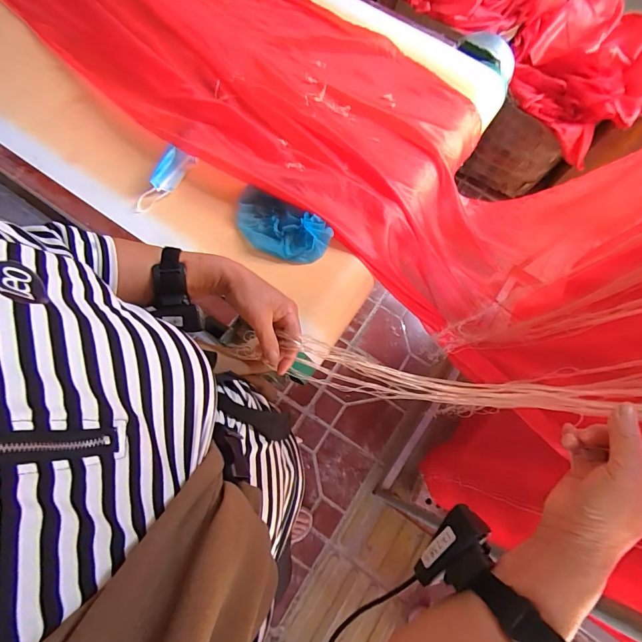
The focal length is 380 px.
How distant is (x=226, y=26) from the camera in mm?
874

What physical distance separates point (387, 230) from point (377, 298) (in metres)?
0.676

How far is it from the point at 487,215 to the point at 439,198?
27.8 cm

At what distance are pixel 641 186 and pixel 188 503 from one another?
3.495 ft

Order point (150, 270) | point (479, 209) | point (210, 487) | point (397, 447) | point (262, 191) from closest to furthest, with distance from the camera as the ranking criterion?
point (210, 487) < point (150, 270) < point (262, 191) < point (479, 209) < point (397, 447)

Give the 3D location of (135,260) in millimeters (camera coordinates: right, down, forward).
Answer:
(-213, -69, 433)

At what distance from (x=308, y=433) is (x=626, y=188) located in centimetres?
110.0

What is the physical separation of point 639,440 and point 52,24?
1303 millimetres

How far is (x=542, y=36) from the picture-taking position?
4.309 ft

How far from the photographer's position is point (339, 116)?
0.840 m

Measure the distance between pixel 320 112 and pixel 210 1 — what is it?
16.36 inches

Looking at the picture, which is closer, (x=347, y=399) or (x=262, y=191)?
(x=262, y=191)

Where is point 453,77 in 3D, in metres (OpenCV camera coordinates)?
(0.321, -0.588, 0.911)

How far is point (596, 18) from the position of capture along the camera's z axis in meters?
1.345

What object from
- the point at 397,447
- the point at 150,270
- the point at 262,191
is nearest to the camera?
the point at 150,270

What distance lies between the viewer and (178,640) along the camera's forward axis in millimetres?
171

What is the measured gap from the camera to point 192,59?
874 millimetres

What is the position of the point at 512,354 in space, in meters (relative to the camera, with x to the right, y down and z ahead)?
(0.422, 0.074, 0.832)

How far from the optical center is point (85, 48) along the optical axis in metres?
0.856

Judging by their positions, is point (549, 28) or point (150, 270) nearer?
point (150, 270)

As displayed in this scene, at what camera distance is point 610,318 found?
657 mm

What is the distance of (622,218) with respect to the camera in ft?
2.959

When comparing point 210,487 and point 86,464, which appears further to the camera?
point 210,487
